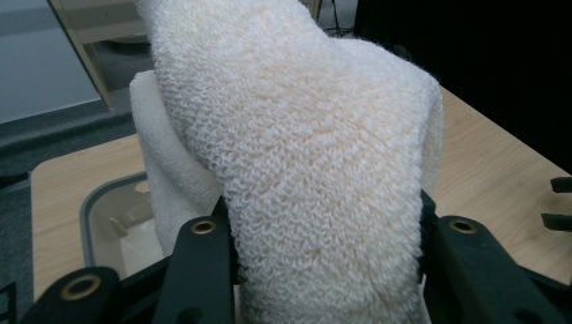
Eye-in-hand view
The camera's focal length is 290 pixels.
Distance from camera to the towel near (x=304, y=168): does it exceed 5 cm? Yes
Of pixel (x=45, y=47) and pixel (x=347, y=293), which is a longer way from the camera? Pixel (x=45, y=47)
At what distance from the camera does pixel (x=66, y=305) appear? Round it. 5 cm
